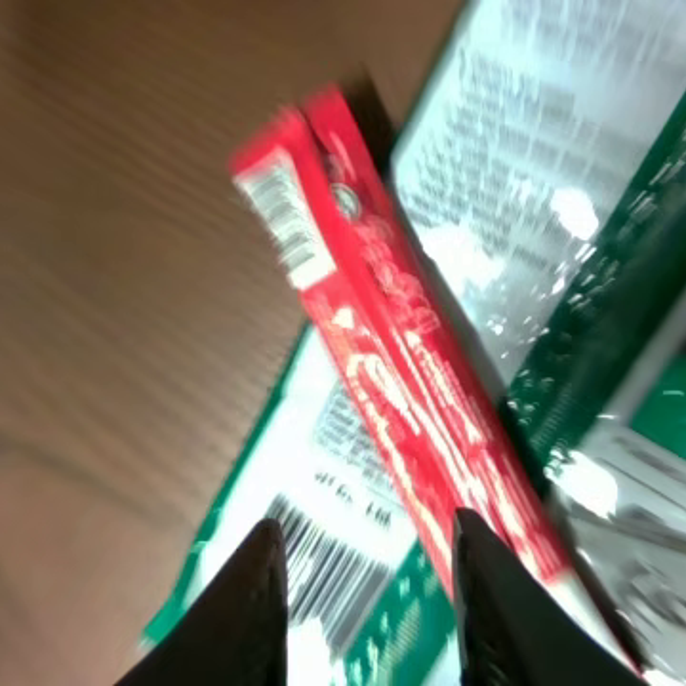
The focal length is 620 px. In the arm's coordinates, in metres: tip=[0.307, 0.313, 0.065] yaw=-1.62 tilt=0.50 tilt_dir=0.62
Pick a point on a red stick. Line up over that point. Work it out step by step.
Red stick: at (397, 361)
Spot straight below the gripper: (420, 487)
Error right in the picture: about -0.005 m
Error up in the picture: about 0.028 m
Picture right, in the arm's axes = (cos(yaw), sin(yaw)) = (cos(-1.62), sin(-1.62)) = (-0.049, -0.999)
Picture up, in the arm's axes = (-sin(yaw), cos(yaw)) = (0.999, -0.049)
Move = error right * picture right + error up * picture up = -0.005 * (-0.049, -0.999) + 0.028 * (0.999, -0.049) = (0.028, 0.004) m
Goal = tip + move = (0.307, 0.313) + (0.028, 0.004) = (0.335, 0.317) m
Length of the move = sqrt(0.028^2 + 0.004^2) = 0.028 m
Lined up before moving (within 0.02 m)? 0.028 >= 0.02, so no
